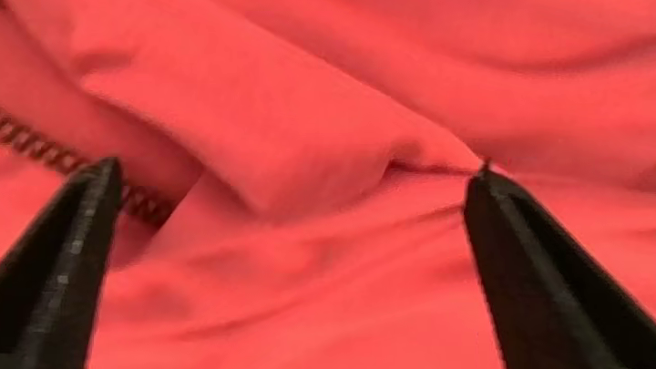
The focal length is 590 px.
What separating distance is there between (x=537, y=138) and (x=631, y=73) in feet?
0.11

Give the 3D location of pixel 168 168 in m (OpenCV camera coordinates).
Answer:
(-0.045, -0.005, 0.161)

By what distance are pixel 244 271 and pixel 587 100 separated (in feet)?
0.38

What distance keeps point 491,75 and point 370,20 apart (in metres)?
0.04

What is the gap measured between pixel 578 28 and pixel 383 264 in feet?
0.29

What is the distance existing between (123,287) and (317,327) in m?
0.06

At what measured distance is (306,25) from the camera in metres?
0.16

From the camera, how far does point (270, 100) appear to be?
15.4 cm

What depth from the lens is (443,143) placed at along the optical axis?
170 mm

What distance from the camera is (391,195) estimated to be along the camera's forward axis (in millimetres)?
170

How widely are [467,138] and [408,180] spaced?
2.4cm

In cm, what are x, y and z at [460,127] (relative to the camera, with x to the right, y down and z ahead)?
(3.7, -1.7, 18.0)

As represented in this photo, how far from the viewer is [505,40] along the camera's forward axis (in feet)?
0.60

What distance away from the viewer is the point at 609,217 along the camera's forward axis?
0.19 m

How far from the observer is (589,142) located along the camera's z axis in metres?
0.19

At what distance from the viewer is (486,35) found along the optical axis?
0.18 meters

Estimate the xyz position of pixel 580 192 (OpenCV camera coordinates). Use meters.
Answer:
(0.076, 0.003, 0.193)

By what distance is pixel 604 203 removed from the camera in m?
0.19
